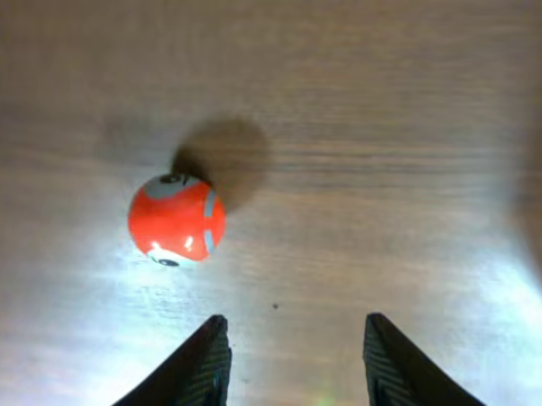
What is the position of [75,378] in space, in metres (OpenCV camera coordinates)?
(-0.211, 0.190, 0.410)

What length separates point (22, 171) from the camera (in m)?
0.29

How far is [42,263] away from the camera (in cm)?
33.7

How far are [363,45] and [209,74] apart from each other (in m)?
0.09

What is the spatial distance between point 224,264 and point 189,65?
0.490ft

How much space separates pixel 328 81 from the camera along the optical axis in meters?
0.21

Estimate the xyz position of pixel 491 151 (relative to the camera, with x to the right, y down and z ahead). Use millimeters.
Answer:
(135, -31, 213)

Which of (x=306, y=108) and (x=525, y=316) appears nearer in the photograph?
(x=306, y=108)

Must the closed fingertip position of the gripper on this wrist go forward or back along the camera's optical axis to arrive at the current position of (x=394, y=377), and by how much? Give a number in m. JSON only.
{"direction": "back", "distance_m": 0.029}

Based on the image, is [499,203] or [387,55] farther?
[499,203]

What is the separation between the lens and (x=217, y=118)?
24.1 centimetres

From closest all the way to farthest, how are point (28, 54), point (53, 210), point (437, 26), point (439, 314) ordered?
1. point (437, 26)
2. point (28, 54)
3. point (439, 314)
4. point (53, 210)

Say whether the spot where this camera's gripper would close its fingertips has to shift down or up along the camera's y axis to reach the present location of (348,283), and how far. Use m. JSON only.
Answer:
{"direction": "down", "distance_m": 0.028}

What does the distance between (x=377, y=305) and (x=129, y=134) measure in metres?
0.22

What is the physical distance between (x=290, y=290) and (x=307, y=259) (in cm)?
3.4

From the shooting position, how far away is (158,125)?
252 mm

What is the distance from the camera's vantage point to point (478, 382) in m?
0.30

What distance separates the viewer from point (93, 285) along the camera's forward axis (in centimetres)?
33.7

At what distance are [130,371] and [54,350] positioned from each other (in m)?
0.08

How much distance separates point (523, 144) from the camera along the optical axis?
8.16 inches

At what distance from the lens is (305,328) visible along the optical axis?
1.011ft

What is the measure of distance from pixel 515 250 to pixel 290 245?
0.516 ft

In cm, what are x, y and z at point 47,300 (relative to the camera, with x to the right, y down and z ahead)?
(-20.8, 9.1, 35.8)

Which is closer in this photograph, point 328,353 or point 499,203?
point 499,203

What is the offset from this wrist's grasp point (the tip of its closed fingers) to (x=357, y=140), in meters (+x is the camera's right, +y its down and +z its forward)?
(0.048, -0.073, 0.133)

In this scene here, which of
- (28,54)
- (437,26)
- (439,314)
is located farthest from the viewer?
(439,314)

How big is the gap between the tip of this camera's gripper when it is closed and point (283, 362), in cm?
26.2
